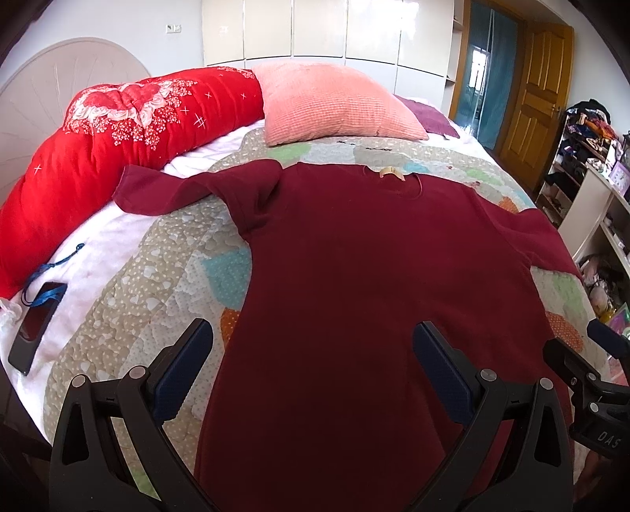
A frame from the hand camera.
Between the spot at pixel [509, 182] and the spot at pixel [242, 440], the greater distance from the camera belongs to the spot at pixel [509, 182].
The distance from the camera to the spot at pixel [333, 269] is 23.5 cm.
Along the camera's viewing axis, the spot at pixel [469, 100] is 203.9 cm out.
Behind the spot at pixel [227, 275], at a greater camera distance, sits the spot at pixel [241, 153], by 21.3 cm.
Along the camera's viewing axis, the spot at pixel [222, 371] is 16.2 cm out.
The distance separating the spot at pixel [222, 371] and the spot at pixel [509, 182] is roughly 68.1 cm.
